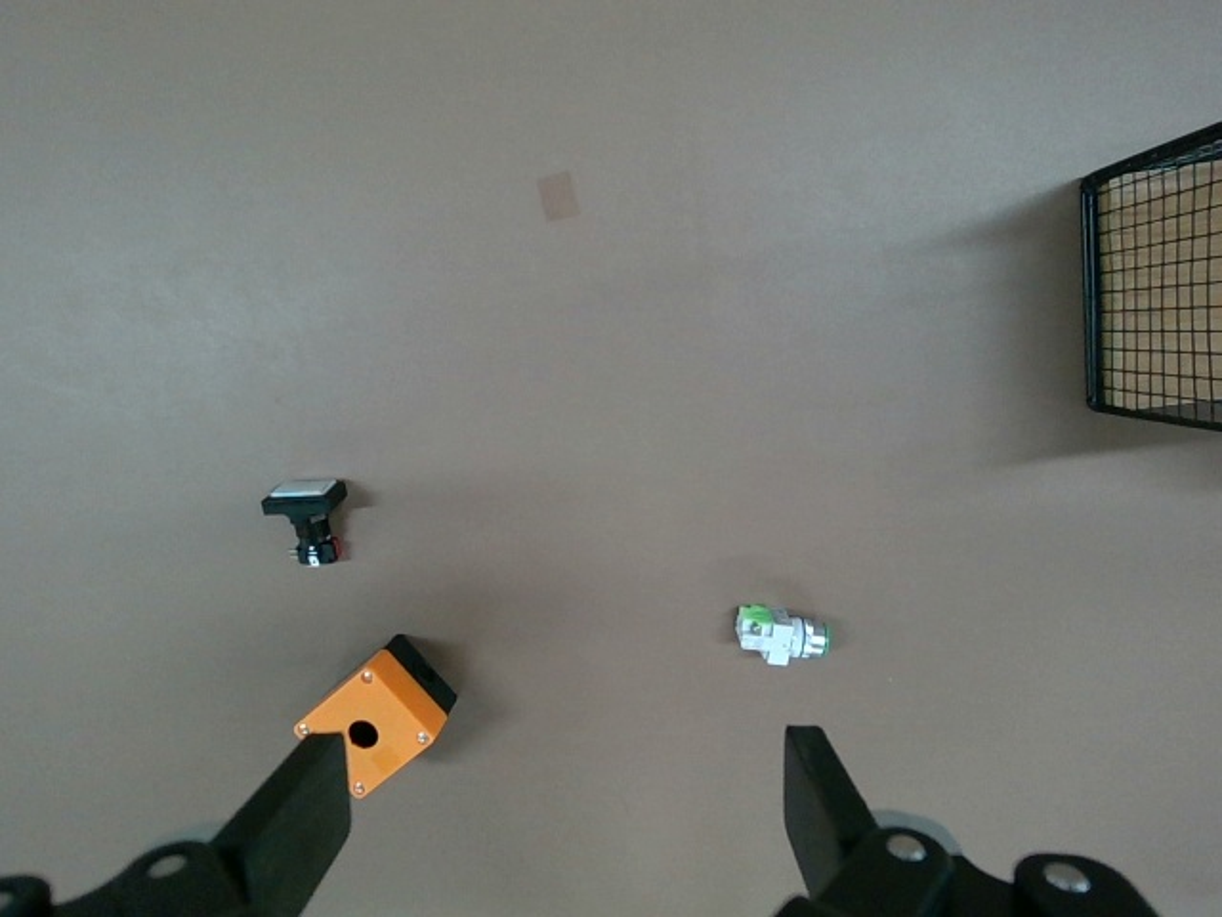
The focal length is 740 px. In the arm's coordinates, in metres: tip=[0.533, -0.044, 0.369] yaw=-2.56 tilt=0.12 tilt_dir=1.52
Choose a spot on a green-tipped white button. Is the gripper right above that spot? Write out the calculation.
Green-tipped white button: at (783, 633)
Where the gripper would land: (639, 457)
Offset right in the picture ≈ 0.100 m
Offset up in the picture ≈ -0.121 m
Picture right, in the arm's axes = (cos(yaw), sin(yaw)) = (cos(-2.56), sin(-2.56)) = (-0.836, -0.549)
Picture up, in the arm's axes = (-sin(yaw), cos(yaw)) = (0.549, -0.836)
Move = offset right * picture right + offset up * picture up = 0.100 * (-0.836, -0.549) + (-0.121) * (0.549, -0.836) = (-0.150, 0.046) m
Target = tip + move = (0.533, -0.044) + (-0.150, 0.046) = (0.383, 0.002) m
Length of the move = sqrt((-0.150)^2 + 0.046^2) = 0.157 m
Lined up (within 0.02 m)? 0.157 >= 0.02, so no
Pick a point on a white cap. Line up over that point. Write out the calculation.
White cap: at (306, 514)
Where the gripper would land: (639, 457)
Offset right in the picture ≈ -0.237 m
Offset up in the picture ≈ -0.032 m
Picture right, in the arm's axes = (cos(yaw), sin(yaw)) = (cos(-2.56), sin(-2.56)) = (-0.836, -0.549)
Picture up, in the arm's axes = (-sin(yaw), cos(yaw)) = (0.549, -0.836)
Move = offset right * picture right + offset up * picture up = -0.237 * (-0.836, -0.549) + (-0.032) * (0.549, -0.836) = (0.181, 0.157) m
Target = tip + move = (0.533, -0.044) + (0.181, 0.157) = (0.714, 0.113) m
Length of the move = sqrt(0.181^2 + 0.157^2) = 0.240 m
Lined up to begin with (within 0.02 m)? 0.240 >= 0.02, so no
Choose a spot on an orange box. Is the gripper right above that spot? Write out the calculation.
Orange box: at (377, 715)
Where the gripper would land: (639, 457)
Offset right in the picture ≈ -0.184 m
Offset up in the picture ≈ -0.170 m
Picture right, in the arm's axes = (cos(yaw), sin(yaw)) = (cos(-2.56), sin(-2.56)) = (-0.836, -0.549)
Picture up, in the arm's axes = (-sin(yaw), cos(yaw)) = (0.549, -0.836)
Move = offset right * picture right + offset up * picture up = -0.184 * (-0.836, -0.549) + (-0.170) * (0.549, -0.836) = (0.060, 0.243) m
Target = tip + move = (0.533, -0.044) + (0.060, 0.243) = (0.593, 0.199) m
Length of the move = sqrt(0.060^2 + 0.243^2) = 0.250 m
Lined up (within 0.02 m)? 0.250 >= 0.02, so no
